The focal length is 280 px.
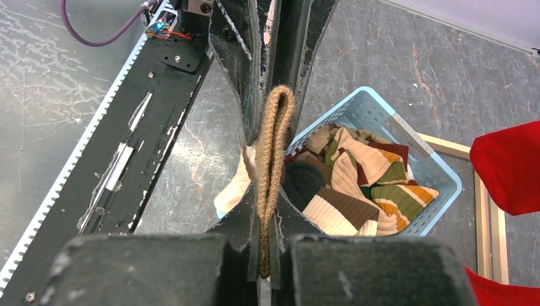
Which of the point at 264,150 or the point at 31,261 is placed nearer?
the point at 264,150

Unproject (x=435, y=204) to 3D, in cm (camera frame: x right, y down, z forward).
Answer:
(24.2, 7.4, 39.7)

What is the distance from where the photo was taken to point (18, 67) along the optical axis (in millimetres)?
439

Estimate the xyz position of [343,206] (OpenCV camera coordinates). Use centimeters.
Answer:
(10.4, 7.4, 38.3)

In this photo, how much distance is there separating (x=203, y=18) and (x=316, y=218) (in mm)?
368

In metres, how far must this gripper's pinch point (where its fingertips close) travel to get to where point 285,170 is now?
0.257

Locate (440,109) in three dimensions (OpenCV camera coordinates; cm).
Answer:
(33.5, -8.6, 53.2)

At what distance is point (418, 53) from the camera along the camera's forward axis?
1.862 feet

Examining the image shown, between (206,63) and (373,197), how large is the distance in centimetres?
36.3

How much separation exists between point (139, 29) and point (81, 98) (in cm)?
16.0

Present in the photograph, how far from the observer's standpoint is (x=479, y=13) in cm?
63.7

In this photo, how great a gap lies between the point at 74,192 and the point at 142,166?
0.323 feet

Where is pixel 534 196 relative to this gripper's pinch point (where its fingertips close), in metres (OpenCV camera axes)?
(0.234, 0.020, 0.089)

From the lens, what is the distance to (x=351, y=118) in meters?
0.484

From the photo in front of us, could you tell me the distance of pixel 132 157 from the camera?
42.3cm

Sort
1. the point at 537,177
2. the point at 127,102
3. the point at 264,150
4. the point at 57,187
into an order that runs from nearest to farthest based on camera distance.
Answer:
the point at 264,150, the point at 537,177, the point at 57,187, the point at 127,102

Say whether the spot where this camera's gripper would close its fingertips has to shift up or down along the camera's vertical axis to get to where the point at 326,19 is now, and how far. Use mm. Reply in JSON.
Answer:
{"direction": "up", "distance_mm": 74}

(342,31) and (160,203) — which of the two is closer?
(160,203)

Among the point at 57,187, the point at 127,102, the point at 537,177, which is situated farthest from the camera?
the point at 127,102

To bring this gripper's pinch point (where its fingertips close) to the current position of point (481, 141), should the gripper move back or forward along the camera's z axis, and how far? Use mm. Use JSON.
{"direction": "forward", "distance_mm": 118}

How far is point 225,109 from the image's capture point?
47.0 cm

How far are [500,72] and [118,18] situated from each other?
2.547 feet

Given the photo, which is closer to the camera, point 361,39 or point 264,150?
point 264,150

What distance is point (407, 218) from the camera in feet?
1.318

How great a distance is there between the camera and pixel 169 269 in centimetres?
3.2

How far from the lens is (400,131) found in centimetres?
41.7

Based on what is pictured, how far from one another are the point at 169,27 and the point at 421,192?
50.4 cm
